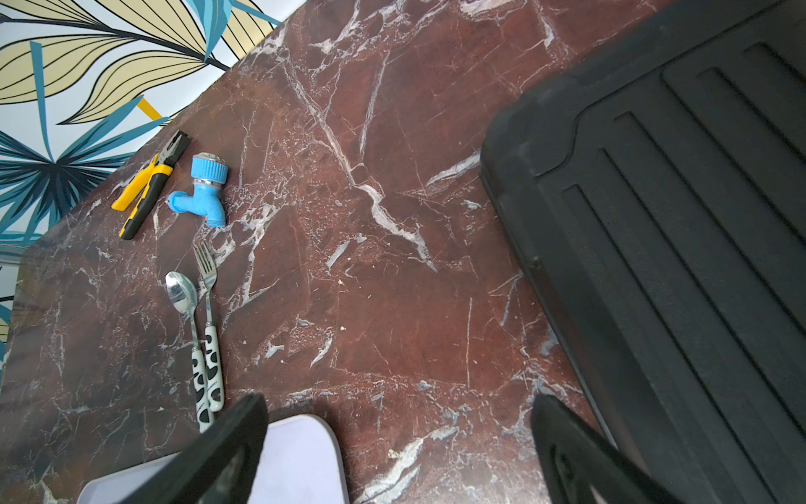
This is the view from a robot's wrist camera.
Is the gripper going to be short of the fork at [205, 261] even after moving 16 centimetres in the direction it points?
yes
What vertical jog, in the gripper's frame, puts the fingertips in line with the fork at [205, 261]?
down: 8.4 centimetres
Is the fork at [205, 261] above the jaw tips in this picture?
yes
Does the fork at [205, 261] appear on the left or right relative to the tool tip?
left
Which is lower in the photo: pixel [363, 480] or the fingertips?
pixel [363, 480]
